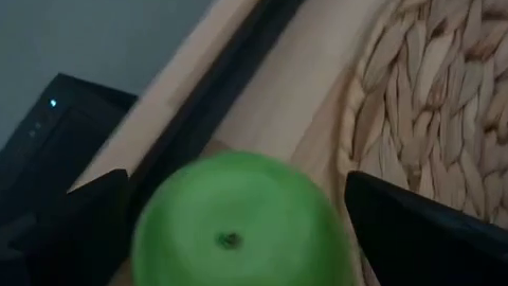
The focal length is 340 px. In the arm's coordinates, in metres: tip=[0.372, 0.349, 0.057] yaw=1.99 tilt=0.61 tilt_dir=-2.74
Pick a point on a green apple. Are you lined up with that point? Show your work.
Green apple: pixel (242, 252)
Where the gripper would land, going straight down: (245, 189)
Gap right in the image ≈ -0.003 m
Gap up in the image ≈ -0.017 m
Image right, in the arm's axes = (cos(yaw), sin(yaw)) = (cos(1.99), sin(1.99)) = (-0.407, 0.913)
Image up, in the arm's axes = (-sin(yaw), cos(yaw)) = (-0.913, -0.407)
Move = gap right × image right + gap up × image up = -0.003 × (-0.407, 0.913) + (-0.017) × (-0.913, -0.407) = (0.017, 0.004) m
New position = tip + move = (0.372, 0.349) + (0.017, 0.004) = (0.389, 0.353) m
Distance to move = √(0.017² + 0.004²) = 0.017 m
Lined up (within 0.02 m)? 0.017 < 0.02, so yes
